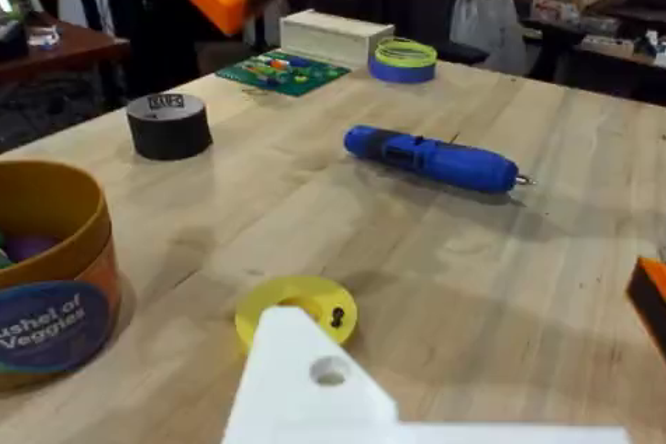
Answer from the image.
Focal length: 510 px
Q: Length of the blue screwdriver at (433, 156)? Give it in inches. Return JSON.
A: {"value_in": 8.3}
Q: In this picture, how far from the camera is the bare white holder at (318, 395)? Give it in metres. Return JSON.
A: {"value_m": 0.123}
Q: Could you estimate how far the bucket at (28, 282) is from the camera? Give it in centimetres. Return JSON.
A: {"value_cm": 27.6}
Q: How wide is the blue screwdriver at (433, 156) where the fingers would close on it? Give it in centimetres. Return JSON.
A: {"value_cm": 4.2}
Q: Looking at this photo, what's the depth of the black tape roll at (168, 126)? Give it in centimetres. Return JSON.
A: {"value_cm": 56.1}
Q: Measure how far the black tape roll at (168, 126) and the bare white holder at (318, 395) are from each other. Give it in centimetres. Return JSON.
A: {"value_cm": 52.2}
